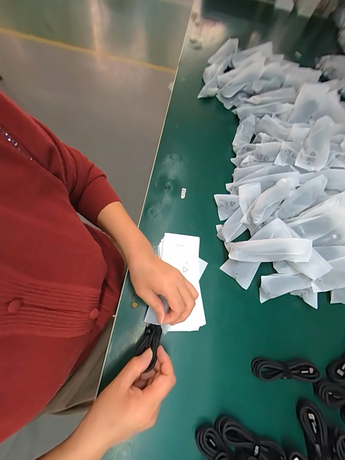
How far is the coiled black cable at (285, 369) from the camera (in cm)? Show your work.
Edge pixels: (251, 368), (319, 371)
Real size ≈ 12.0 cm
Apparent size = √((319 - 251)² + (371 - 368)²) = 68 px
Focal length ≈ 190 px
Distance from the camera = focal length · real size / apparent size = 190 · 12.0 / 68 = 33.5 cm
